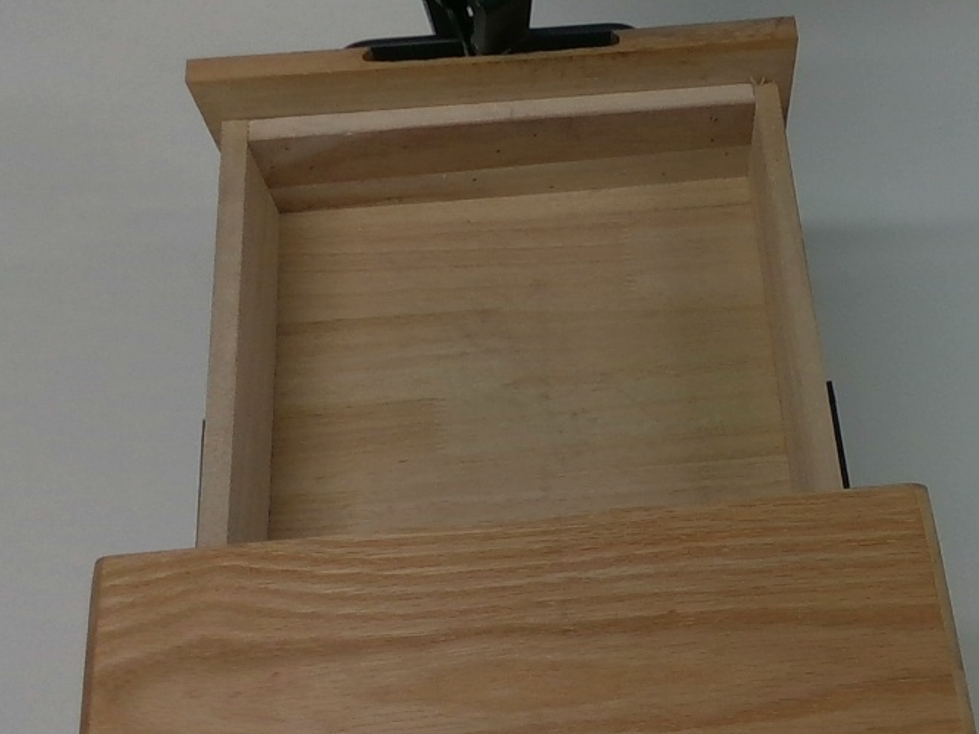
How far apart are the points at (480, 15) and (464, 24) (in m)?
0.039
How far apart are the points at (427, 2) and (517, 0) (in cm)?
9.9
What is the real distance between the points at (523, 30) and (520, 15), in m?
0.016
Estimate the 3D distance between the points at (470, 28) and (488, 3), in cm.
5.8
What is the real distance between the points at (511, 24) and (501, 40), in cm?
1.0
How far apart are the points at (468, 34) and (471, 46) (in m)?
0.018
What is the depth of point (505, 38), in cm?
66.2
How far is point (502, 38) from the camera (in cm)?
66.1
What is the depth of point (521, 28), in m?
0.662
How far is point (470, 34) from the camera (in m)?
0.670
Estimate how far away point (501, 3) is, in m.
0.621
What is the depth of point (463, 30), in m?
0.669
